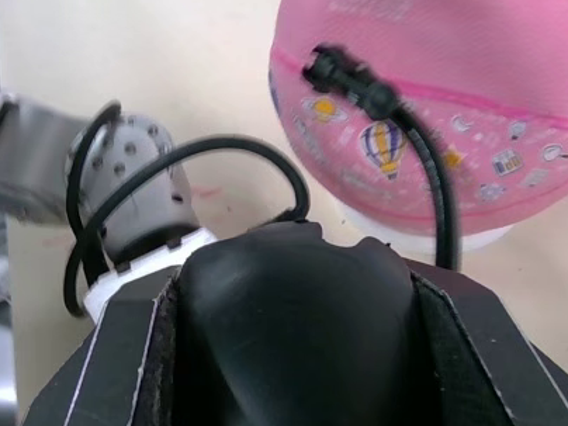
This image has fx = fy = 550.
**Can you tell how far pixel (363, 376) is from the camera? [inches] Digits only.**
2.8

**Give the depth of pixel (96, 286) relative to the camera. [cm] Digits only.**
24.7

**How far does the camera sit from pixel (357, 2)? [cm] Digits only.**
24.3

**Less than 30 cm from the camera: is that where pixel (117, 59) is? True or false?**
false

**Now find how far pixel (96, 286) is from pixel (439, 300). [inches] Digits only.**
8.0

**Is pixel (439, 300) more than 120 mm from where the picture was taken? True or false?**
false

